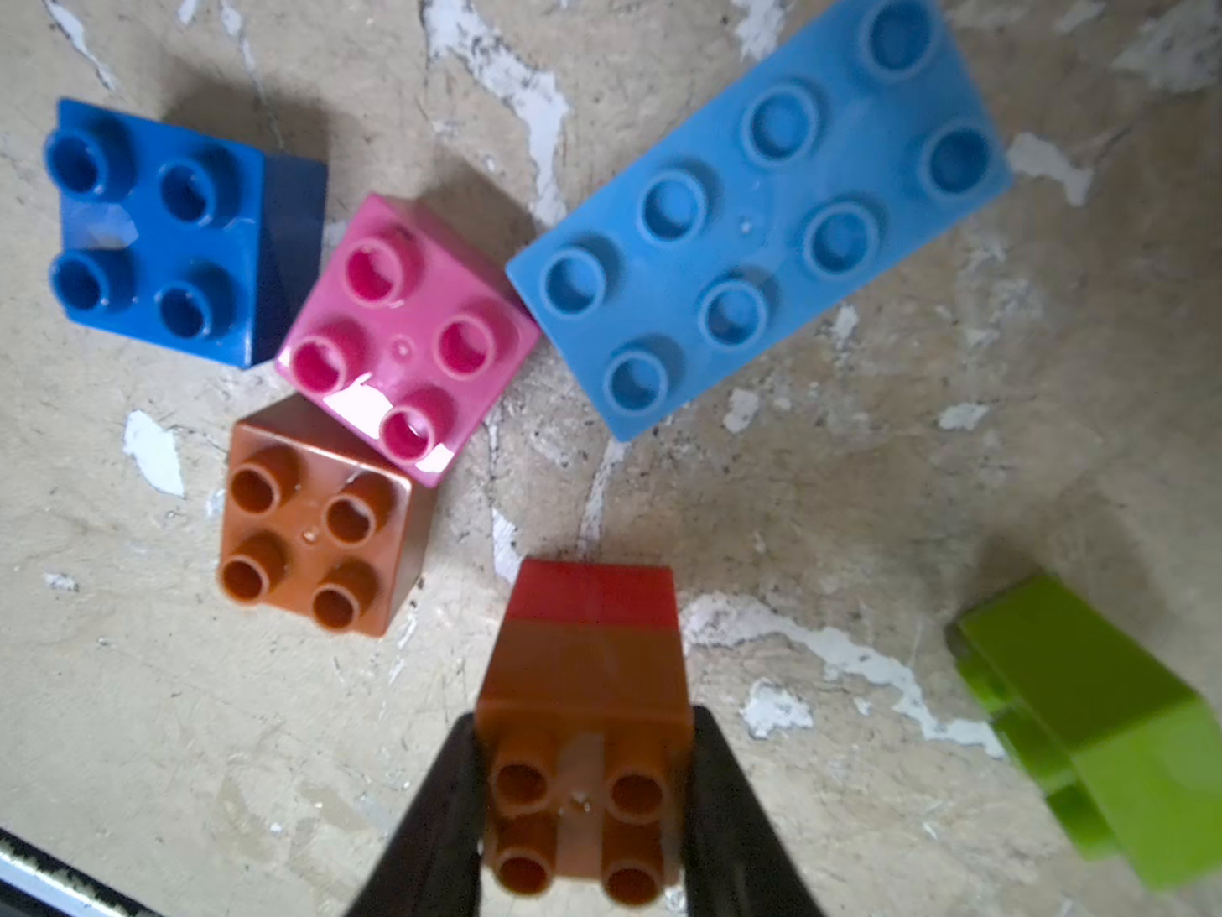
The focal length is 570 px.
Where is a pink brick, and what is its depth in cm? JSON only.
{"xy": [405, 330], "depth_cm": 8.7}
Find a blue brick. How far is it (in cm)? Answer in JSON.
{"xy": [165, 225], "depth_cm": 8.5}
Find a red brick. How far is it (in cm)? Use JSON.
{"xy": [593, 591], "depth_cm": 10.8}
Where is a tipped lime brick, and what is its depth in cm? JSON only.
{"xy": [1107, 731], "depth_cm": 8.4}
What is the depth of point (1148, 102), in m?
0.09
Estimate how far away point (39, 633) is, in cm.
13.5
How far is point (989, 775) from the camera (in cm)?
12.5
